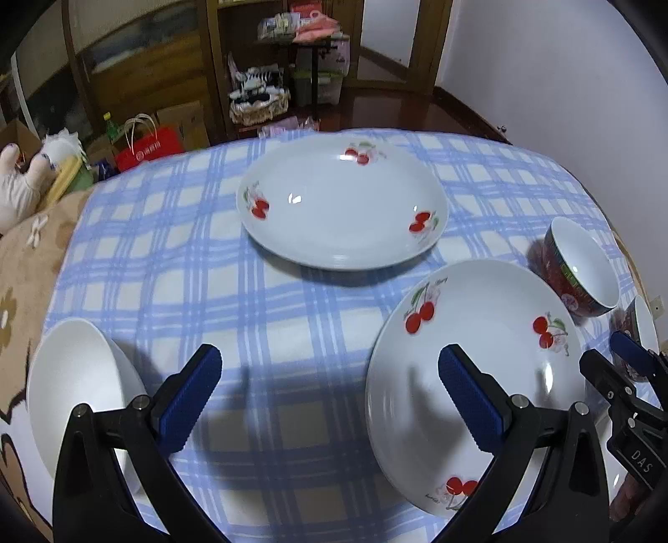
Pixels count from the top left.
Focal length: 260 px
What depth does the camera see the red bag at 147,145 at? about 60.2 centimeters
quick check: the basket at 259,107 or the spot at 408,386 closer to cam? the spot at 408,386
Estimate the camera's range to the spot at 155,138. about 61.4 centimeters
